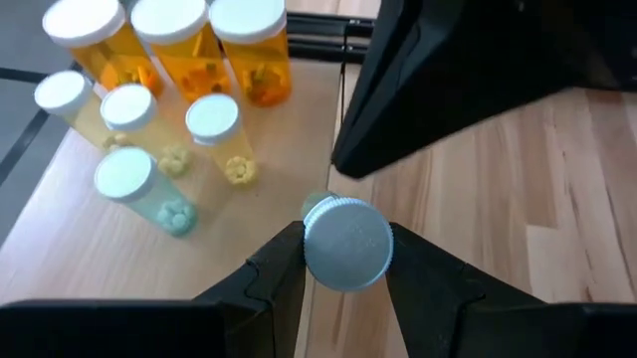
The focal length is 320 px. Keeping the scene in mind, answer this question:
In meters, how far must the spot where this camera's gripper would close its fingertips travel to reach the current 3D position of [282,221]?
0.089

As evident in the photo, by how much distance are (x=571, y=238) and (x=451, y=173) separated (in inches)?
5.25

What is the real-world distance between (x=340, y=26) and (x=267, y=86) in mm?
295

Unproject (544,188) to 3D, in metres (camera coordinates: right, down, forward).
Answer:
(0.247, 0.007, 0.351)

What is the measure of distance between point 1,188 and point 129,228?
1693 millimetres

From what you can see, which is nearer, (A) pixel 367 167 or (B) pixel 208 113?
(A) pixel 367 167

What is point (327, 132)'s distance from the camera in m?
0.219

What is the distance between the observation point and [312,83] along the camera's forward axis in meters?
0.239

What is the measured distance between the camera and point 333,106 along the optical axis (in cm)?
22.9

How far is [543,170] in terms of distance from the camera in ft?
1.183

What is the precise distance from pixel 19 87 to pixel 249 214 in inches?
82.71

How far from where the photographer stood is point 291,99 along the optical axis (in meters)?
0.232

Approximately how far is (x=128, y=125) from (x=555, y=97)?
47.3 centimetres

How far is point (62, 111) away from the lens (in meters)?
0.167

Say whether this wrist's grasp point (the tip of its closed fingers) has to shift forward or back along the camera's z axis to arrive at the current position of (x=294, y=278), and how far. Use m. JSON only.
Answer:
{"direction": "back", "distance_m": 0.032}

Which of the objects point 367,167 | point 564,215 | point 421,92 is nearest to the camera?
point 421,92

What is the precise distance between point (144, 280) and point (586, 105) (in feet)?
1.658

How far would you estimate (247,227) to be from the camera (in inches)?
7.54

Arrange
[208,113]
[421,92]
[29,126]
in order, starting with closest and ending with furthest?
[421,92], [208,113], [29,126]

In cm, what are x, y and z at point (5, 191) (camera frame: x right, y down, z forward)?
(-132.7, 4.1, 134.3)

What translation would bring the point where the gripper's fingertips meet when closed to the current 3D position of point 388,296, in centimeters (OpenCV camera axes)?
(5.5, 9.2, 20.0)

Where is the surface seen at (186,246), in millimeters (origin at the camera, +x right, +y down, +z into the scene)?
(-79, 38, 188)

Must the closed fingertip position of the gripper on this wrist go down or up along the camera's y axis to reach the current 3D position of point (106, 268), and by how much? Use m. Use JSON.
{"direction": "down", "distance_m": 0.031}

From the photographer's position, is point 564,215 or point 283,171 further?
point 564,215

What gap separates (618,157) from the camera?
36.3cm

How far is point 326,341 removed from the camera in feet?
0.969

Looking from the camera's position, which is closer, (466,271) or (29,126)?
(466,271)
